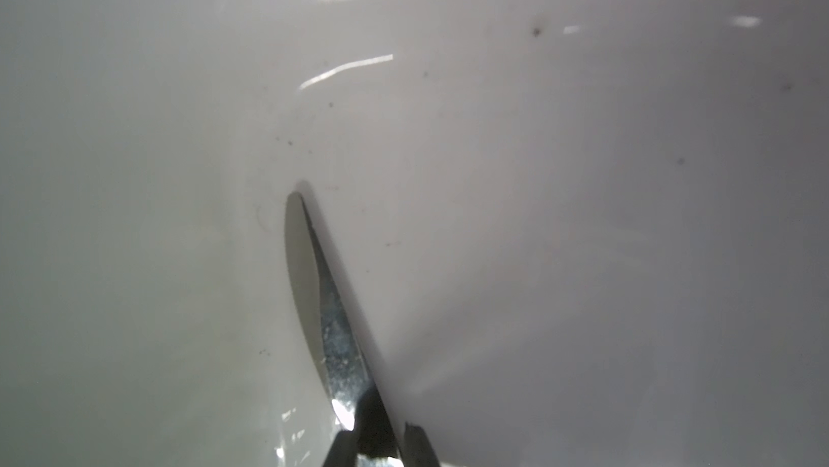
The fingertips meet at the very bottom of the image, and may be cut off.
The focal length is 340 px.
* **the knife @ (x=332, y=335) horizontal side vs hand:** left
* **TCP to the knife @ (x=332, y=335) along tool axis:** 18 mm
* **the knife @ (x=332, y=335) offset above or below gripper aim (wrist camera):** up: 21 mm
